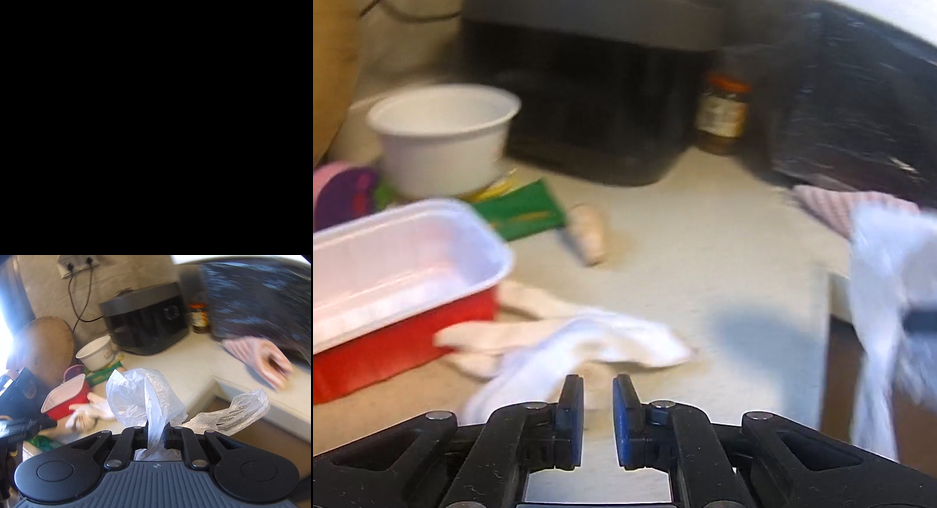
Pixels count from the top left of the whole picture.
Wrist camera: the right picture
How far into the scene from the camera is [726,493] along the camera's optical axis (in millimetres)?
61

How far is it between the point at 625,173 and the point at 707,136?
211 mm

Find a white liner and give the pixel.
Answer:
(376, 266)

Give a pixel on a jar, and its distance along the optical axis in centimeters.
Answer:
[723,112], 60.1 centimeters

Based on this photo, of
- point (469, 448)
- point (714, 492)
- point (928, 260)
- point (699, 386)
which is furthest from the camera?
point (699, 386)

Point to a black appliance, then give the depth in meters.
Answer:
(593,77), 0.422 meters

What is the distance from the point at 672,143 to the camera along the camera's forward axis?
485mm

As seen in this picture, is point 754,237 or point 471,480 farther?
point 754,237

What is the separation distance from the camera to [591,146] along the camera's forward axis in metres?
0.460

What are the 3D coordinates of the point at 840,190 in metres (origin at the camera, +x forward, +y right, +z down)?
(0.517, 0.282, -0.086)

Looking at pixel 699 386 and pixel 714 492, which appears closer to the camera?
pixel 714 492

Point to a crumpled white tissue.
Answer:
[587, 349]

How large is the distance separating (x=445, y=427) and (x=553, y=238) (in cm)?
30.6

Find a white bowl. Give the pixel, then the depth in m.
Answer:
[443,136], 0.330 m

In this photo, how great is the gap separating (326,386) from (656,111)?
1.296 feet

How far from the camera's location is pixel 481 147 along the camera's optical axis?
1.182ft

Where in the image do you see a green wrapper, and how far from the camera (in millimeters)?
[528, 209], 388 millimeters

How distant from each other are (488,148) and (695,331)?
0.238 m

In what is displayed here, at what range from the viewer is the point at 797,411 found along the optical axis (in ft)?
0.883

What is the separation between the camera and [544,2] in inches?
15.25

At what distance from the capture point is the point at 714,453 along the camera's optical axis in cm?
7.8

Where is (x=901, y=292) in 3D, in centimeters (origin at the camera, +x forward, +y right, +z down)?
(20.1, 15.0, 1.8)

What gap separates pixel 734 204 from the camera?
511 millimetres
